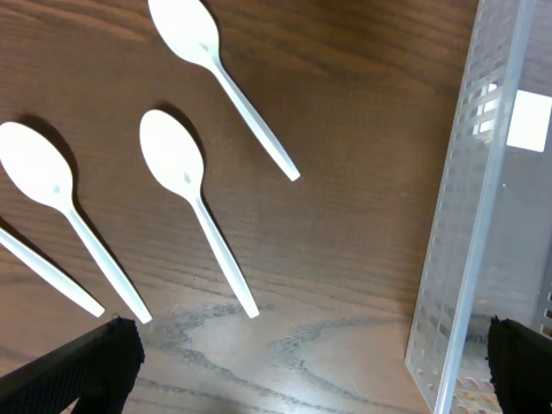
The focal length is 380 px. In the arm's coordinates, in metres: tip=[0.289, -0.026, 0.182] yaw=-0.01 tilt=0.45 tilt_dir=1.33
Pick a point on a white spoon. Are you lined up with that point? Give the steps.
White spoon: at (185, 24)
Spot straight below the gripper: (280, 245)
Gap right in the picture ≈ -0.069 m
Gap up in the picture ≈ 0.158 m
Picture right, in the arm's axes = (cos(yaw), sin(yaw)) = (cos(-0.01), sin(-0.01)) = (1.000, -0.010)
Picture up, in the arm's axes = (-sin(yaw), cos(yaw)) = (0.010, 1.000)
Move = gap right × picture right + gap up × picture up = -0.069 × (1.000, -0.010) + 0.158 × (0.010, 1.000) = (-0.067, 0.159) m
Target = tip + move = (0.289, -0.026) + (-0.067, 0.159) = (0.222, 0.133) m
Length of the move = √((-0.067)² + 0.159²) = 0.173 m
Lined up (within 0.02 m)? 0.173 ≥ 0.02, so no
